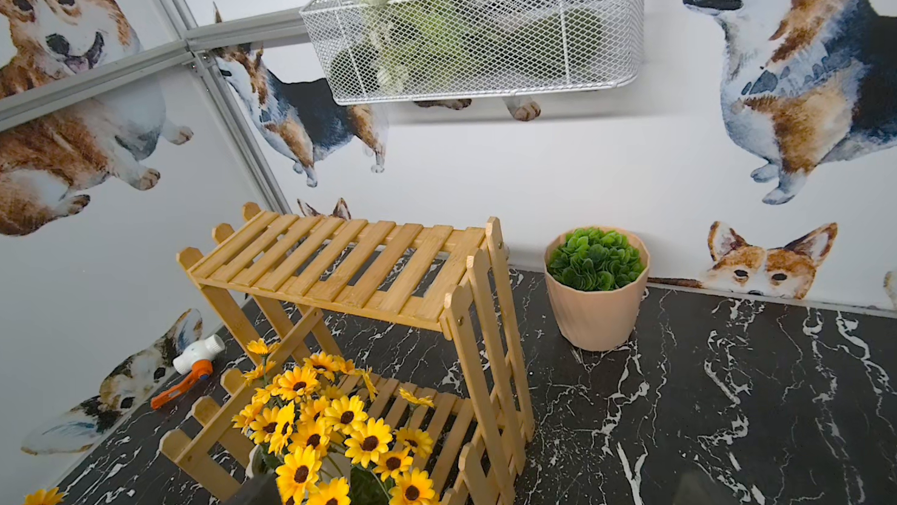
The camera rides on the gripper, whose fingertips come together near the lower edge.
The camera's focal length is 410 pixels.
### How much left-right adjustment before the fingers are lined up with the beige succulent pot near 595,316?
0.144 m to the right

### How far is it, along the gripper's heading, from the fingertips to the beige succulent pot near 595,316?
0.375 m

